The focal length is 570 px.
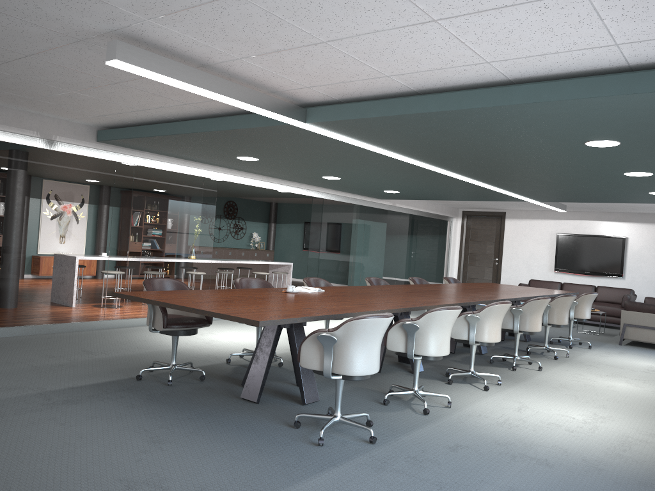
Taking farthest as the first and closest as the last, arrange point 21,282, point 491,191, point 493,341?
point 491,191 → point 21,282 → point 493,341

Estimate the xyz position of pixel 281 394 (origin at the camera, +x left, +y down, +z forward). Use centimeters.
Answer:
(34, 110, 421)

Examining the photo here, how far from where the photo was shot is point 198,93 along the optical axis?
354 cm

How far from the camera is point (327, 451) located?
3.13 m

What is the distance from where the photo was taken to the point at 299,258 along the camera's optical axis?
53.4ft

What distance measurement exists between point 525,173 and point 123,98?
401 centimetres

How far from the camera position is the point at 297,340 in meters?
4.05

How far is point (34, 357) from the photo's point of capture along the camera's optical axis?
15.6 feet

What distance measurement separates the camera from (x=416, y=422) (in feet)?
12.4

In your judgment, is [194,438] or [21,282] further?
[21,282]

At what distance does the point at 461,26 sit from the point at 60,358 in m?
4.12

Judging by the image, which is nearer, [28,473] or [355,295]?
[28,473]

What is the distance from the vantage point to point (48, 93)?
4.62 metres

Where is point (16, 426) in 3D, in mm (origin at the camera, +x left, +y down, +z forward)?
(1720, 1004, 3141)

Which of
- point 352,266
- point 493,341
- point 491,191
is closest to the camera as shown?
point 493,341

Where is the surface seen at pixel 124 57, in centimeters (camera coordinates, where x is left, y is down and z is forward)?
(109, -101, 305)

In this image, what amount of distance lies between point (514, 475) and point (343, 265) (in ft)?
23.1

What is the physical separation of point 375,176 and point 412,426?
13.4ft

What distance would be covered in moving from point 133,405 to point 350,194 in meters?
6.66

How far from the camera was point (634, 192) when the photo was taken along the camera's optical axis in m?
6.85

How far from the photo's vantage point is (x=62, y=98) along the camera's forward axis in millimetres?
4767

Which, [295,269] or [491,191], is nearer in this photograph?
[491,191]

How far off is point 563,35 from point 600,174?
11.3 feet
